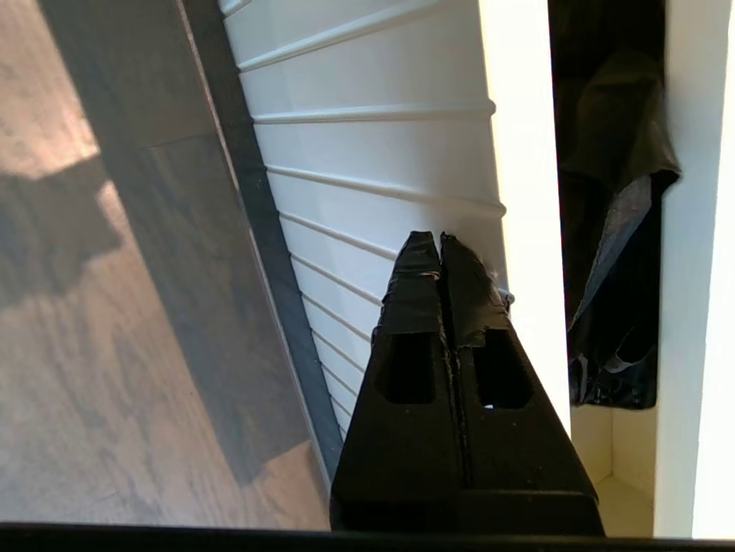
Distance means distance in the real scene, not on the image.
point 13,421 / point 690,169 distance - 53.1 centimetres.
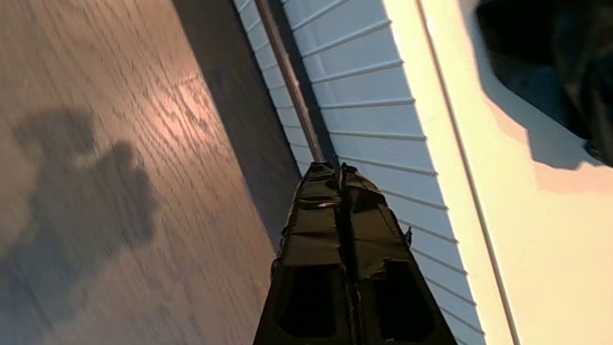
point 478,253 / point 212,139 distance - 43.5 centimetres.
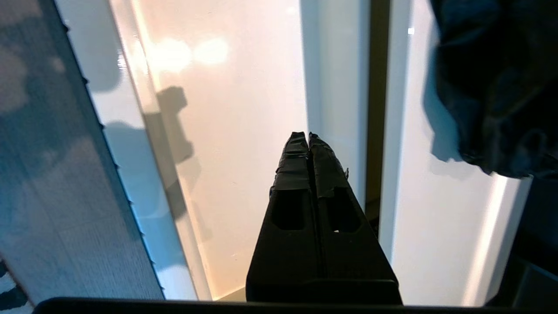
point 76,85 / point 413,20 distance - 51.0 centimetres.
